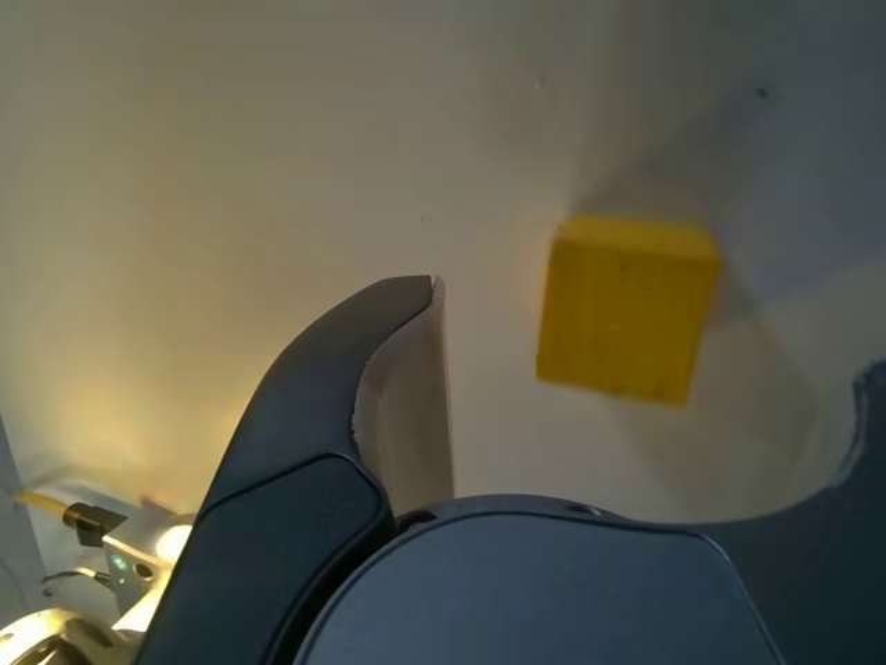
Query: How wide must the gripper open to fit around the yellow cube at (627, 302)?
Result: My estimate is 38 mm.
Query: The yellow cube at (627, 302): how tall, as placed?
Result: Its top is 40 mm up.
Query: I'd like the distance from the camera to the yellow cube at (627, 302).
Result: Depth: 134 mm.
